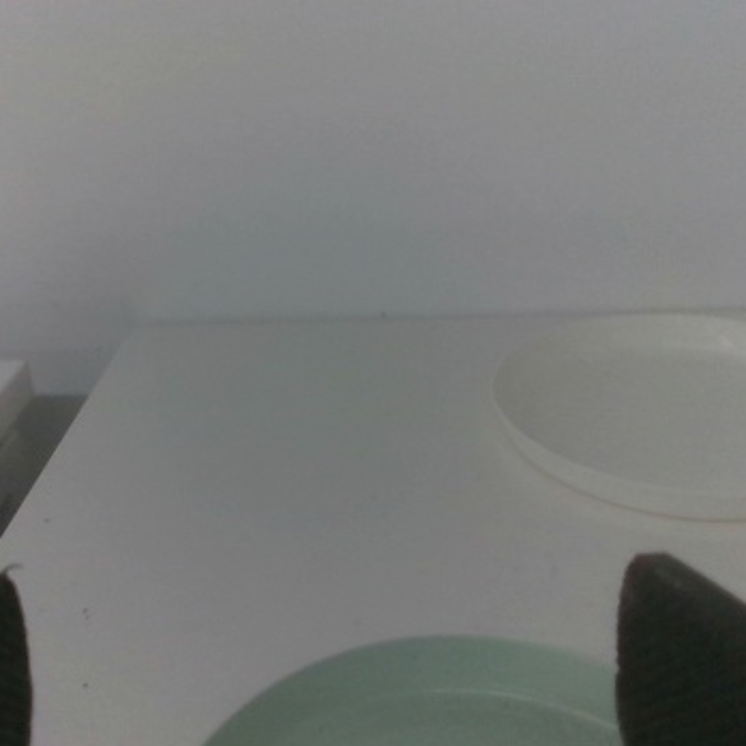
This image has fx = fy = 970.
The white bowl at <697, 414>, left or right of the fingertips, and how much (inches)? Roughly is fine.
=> Roughly 8 in to the right.
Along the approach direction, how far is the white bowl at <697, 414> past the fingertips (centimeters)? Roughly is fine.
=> 36 cm more.
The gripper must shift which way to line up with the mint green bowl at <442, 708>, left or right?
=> That's right.
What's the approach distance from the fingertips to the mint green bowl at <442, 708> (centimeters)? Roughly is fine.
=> 17 cm ahead.
